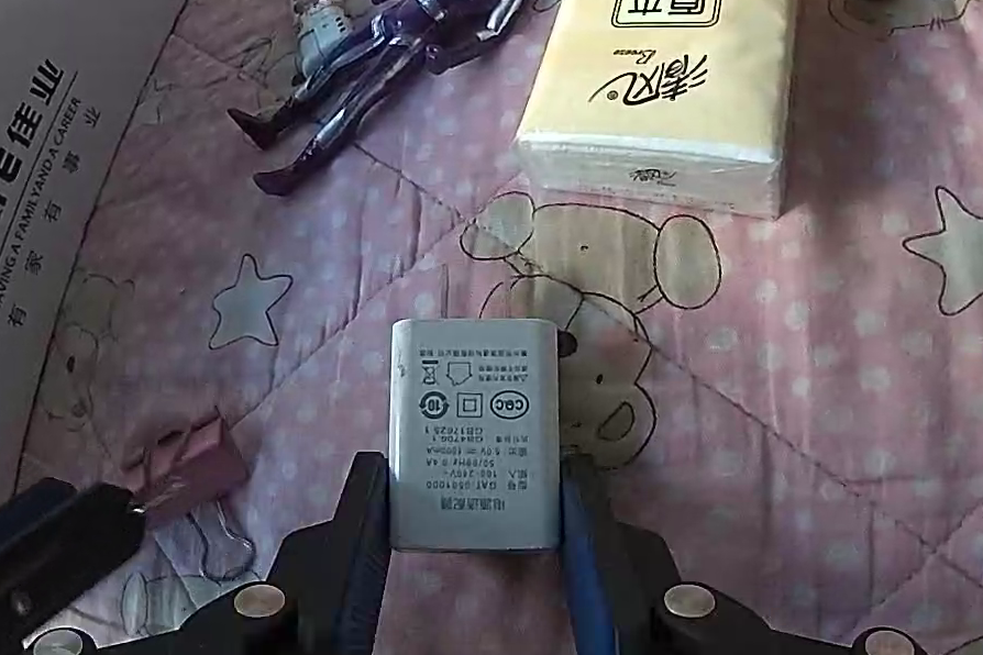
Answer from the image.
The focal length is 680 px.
Viewed upside down, would the grey charger look lower in the photo than the yellow tissue pack?
No.
Seen from the camera, which direction should I sweep my arm to get from the grey charger over to the yellow tissue pack: left or right?
Right.
When the yellow tissue pack is spotted after the grey charger during a straight side-to-side glance across the photo, toward which side, right or left, is the glance moving?
Right.
